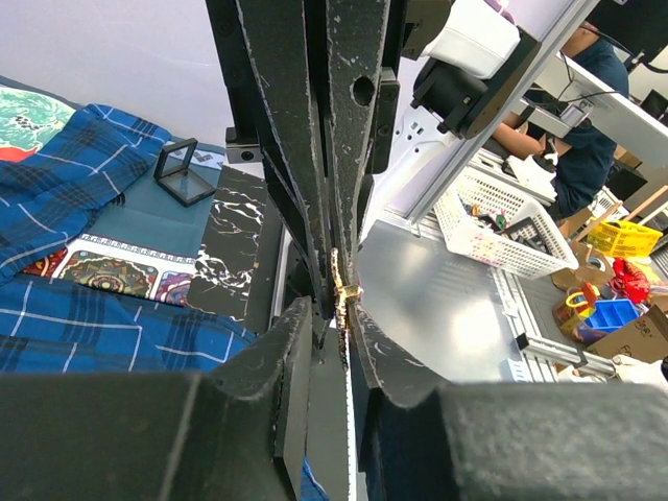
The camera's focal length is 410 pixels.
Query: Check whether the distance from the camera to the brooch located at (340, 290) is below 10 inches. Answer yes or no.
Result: yes
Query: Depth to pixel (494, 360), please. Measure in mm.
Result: Close to 762 millimeters.
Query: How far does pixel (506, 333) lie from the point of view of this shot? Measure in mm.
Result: 836 millimeters from the camera.
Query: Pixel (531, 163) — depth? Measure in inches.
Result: Its depth is about 55.1 inches.
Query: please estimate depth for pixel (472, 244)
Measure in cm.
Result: 92.5 centimeters or so.
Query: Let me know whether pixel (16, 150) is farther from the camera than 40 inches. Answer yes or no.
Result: no
